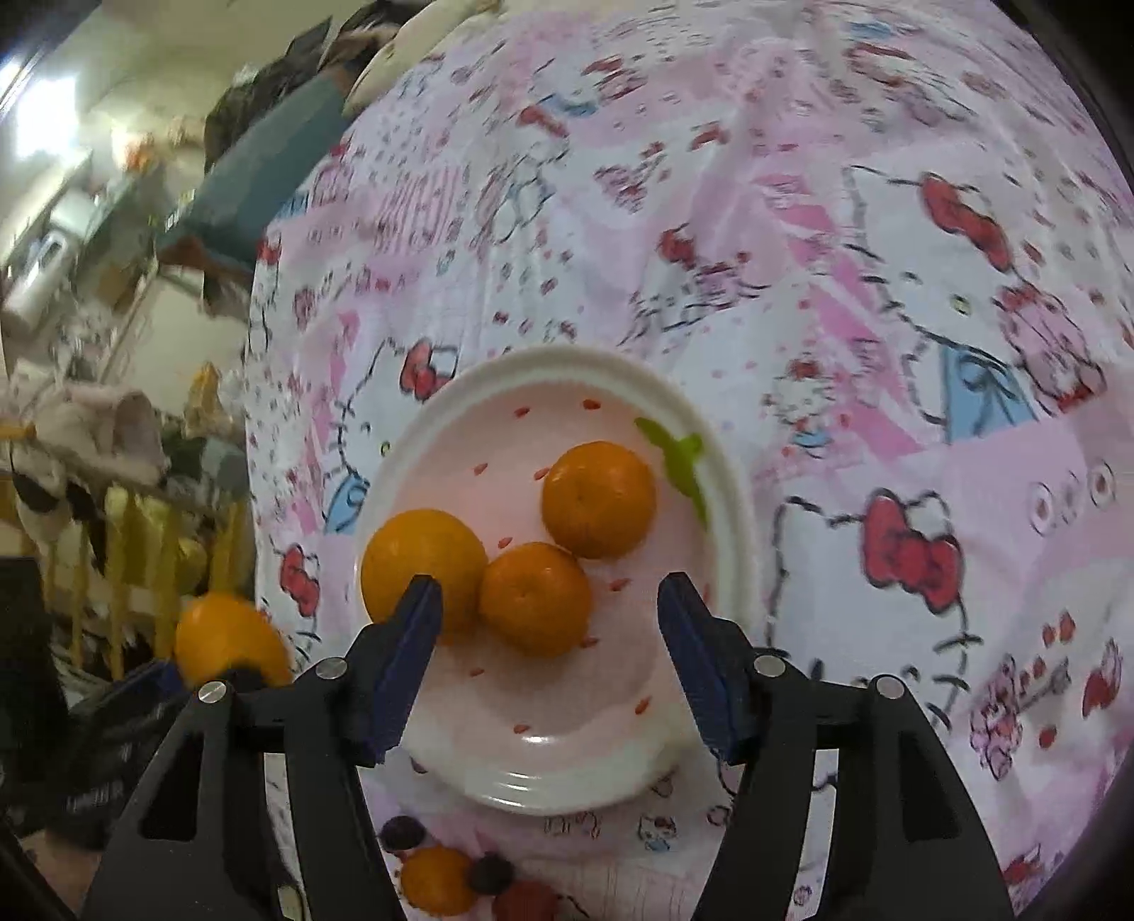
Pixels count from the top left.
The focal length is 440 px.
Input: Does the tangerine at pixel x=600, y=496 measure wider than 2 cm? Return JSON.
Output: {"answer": true}
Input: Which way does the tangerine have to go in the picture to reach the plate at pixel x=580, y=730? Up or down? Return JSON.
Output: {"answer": "down"}
